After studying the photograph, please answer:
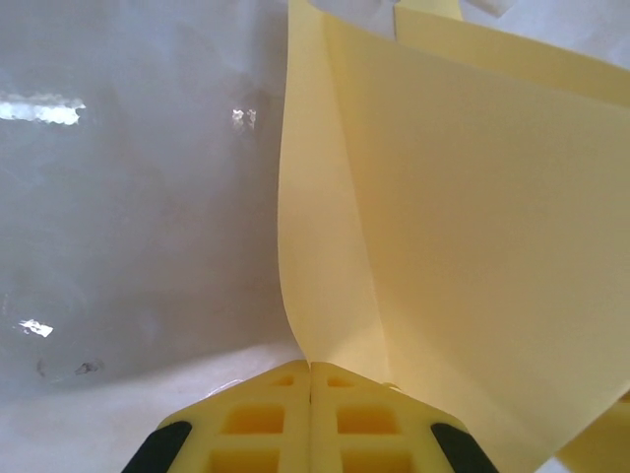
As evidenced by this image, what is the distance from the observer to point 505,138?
0.241 ft

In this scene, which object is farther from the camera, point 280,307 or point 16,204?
point 280,307

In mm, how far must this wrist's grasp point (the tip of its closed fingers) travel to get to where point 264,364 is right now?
20

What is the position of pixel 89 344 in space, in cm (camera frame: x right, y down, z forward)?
(-5.2, 2.5, 9.1)

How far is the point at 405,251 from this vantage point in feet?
0.317

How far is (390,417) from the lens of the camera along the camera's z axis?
6.9cm

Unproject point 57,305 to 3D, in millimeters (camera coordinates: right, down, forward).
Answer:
(-56, 15, 86)

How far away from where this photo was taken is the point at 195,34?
3.07 inches

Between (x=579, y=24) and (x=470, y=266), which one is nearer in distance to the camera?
(x=470, y=266)

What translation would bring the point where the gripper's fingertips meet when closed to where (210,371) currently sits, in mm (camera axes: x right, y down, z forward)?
(-27, 1, 10)

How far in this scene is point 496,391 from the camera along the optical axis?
92mm

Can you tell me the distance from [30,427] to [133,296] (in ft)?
0.136

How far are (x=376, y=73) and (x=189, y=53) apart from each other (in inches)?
1.56

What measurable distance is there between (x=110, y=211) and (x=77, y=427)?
0.057 m

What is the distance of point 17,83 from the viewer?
0.071 metres

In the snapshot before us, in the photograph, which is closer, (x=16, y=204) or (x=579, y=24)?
(x=16, y=204)

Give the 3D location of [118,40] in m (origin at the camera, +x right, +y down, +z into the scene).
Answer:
(-0.037, -0.038, 0.074)

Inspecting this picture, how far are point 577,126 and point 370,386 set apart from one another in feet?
0.199

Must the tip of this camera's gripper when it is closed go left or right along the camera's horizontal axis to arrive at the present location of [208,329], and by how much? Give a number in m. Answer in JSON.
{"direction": "left", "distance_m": 0.027}

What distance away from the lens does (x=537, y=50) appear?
99mm

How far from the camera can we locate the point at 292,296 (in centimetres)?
10.3

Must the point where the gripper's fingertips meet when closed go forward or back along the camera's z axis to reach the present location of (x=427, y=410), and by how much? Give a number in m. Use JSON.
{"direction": "back", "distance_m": 0.026}

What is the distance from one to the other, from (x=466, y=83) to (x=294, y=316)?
69 mm

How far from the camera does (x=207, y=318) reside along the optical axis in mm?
99
